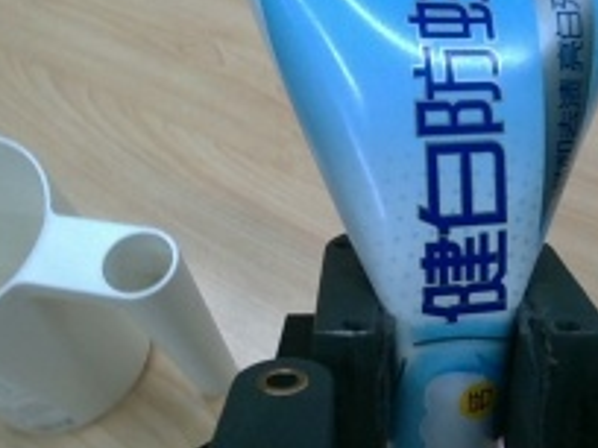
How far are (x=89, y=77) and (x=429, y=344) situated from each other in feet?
1.11

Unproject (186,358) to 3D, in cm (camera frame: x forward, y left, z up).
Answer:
(21.8, 3.7, -4.5)

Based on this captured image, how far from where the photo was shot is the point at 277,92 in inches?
13.73

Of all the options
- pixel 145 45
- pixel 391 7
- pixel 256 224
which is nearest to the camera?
pixel 391 7

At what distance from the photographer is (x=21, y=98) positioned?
0.37 meters

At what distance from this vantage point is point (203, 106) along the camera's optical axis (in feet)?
1.15

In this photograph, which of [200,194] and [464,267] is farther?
[200,194]

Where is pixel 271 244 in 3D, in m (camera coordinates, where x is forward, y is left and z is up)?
(0.295, 0.012, -0.009)

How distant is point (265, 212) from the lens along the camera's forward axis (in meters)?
0.31

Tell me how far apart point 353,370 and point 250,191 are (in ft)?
0.80

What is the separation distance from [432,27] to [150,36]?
1.123 ft

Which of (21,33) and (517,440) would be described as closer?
(517,440)

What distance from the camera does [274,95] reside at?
34.7 centimetres

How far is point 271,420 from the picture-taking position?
0.06 m

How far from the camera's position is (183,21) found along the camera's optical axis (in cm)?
39.1

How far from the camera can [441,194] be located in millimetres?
75

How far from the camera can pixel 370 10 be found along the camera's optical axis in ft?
0.24

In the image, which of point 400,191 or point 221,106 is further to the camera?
point 221,106

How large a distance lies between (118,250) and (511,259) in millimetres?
133

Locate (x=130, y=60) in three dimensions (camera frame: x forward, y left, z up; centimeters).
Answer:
(37.8, 9.4, 9.3)

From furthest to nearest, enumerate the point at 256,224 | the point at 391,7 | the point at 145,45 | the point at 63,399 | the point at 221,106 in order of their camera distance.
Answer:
the point at 145,45
the point at 221,106
the point at 256,224
the point at 63,399
the point at 391,7

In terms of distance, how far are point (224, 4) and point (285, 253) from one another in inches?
7.20

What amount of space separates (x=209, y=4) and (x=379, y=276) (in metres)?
0.35
